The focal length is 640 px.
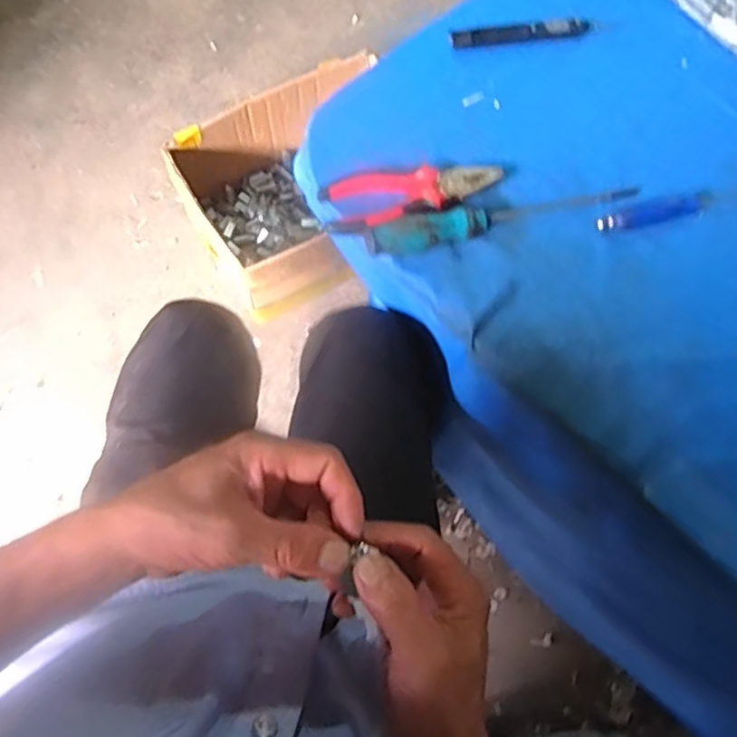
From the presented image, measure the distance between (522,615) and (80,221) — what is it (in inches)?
42.55

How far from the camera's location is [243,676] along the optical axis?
39.3 cm

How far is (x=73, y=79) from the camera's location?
1383mm

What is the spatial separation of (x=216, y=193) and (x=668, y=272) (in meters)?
0.91

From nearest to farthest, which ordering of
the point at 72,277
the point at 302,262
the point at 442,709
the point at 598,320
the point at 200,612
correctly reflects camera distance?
the point at 442,709, the point at 200,612, the point at 598,320, the point at 302,262, the point at 72,277

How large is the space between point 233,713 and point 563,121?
0.55 m

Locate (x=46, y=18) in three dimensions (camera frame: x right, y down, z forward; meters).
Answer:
(-0.716, -0.779, 1.430)

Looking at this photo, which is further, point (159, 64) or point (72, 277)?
point (159, 64)

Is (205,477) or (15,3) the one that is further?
(15,3)

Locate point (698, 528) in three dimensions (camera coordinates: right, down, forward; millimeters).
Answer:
(243, 118, 474)

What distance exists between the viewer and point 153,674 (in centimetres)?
38.8

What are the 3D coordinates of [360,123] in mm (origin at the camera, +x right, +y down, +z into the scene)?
(-7, -229, 600)

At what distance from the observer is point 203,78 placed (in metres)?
1.39

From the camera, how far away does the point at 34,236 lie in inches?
48.43

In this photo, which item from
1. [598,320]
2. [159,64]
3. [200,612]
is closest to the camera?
[200,612]

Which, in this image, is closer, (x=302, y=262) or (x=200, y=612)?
(x=200, y=612)

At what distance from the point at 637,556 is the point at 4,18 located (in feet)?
5.38

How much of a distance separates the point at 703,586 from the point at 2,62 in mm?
1601

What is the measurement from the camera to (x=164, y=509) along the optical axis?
0.33 meters

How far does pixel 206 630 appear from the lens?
1.404 feet

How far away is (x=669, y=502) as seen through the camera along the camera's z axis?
18.77 inches

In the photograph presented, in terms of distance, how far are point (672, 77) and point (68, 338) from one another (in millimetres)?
1033

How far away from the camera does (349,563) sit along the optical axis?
0.35 meters
